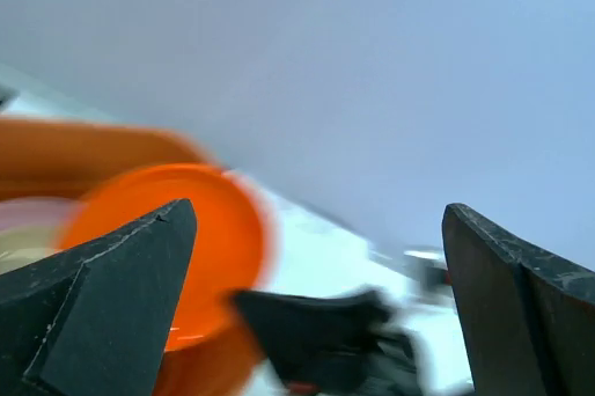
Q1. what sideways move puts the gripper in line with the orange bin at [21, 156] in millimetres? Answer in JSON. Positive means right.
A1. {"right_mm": -290}

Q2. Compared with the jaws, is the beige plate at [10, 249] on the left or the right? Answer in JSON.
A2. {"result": "left"}

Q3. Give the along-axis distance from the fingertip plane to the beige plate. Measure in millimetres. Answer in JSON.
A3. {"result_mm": 111}

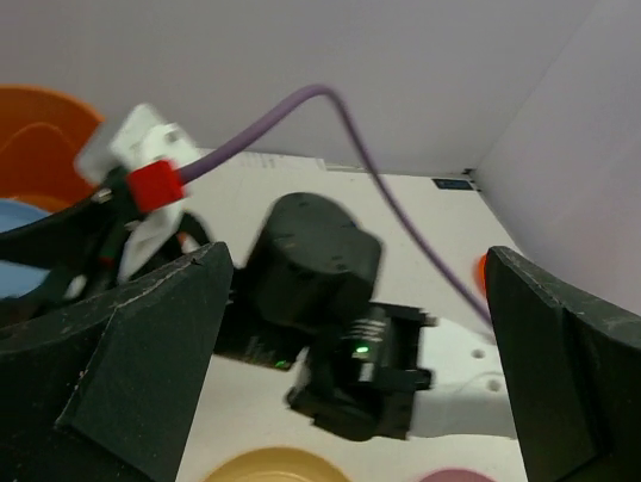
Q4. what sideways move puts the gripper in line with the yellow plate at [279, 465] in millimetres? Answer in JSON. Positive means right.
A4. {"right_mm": -87}

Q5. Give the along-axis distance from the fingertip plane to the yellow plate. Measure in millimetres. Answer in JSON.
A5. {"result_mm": 8}

